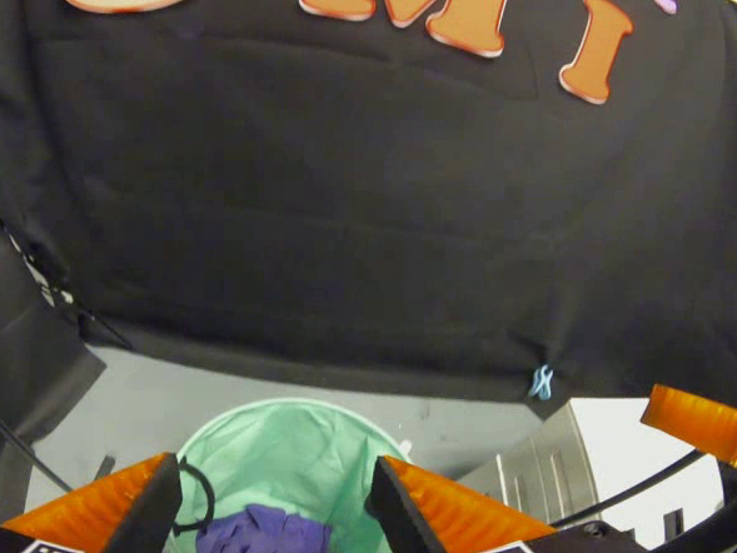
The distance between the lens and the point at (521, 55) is 52.6 cm.
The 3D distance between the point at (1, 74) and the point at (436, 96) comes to 71.5 cm.
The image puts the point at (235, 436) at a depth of 50.1 cm.
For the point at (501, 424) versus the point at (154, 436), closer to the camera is the point at (154, 436).
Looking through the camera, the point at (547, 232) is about 80.4 cm away.
